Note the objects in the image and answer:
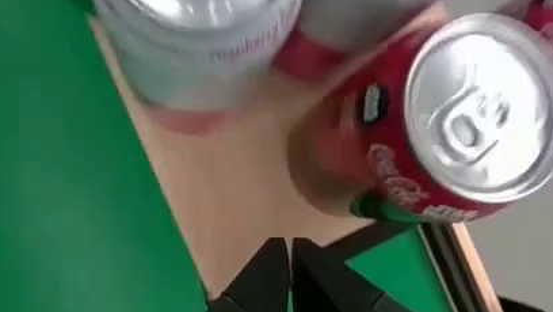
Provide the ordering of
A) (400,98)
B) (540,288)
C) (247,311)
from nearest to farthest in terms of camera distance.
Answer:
(247,311) → (400,98) → (540,288)

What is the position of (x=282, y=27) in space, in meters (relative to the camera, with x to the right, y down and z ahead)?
(0.002, -0.036, 0.127)

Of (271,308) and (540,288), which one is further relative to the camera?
(540,288)

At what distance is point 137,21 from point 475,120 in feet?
0.323

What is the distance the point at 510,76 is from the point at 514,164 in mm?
26

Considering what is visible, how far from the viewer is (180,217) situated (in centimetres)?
22.7

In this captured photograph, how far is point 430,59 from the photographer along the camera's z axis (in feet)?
0.425

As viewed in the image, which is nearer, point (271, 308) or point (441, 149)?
point (271, 308)

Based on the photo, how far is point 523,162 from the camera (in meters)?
0.131

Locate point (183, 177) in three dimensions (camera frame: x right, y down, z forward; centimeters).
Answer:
(-4.9, 1.1, 23.1)

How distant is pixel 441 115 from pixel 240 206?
5.13 inches

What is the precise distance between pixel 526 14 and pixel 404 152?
0.231 feet

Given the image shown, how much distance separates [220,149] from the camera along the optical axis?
0.774 ft

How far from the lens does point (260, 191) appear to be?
0.238 m

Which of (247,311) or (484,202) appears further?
(484,202)

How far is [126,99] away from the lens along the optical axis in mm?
229

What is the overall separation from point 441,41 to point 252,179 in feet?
0.426

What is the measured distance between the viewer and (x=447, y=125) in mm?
129

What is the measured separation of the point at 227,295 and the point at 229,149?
167mm

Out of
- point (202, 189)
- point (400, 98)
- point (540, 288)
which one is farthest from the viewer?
point (540, 288)

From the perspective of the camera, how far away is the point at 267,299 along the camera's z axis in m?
0.071

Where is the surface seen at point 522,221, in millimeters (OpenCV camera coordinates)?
(667, 180, 1211)

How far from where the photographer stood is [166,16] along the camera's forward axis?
11.6 cm
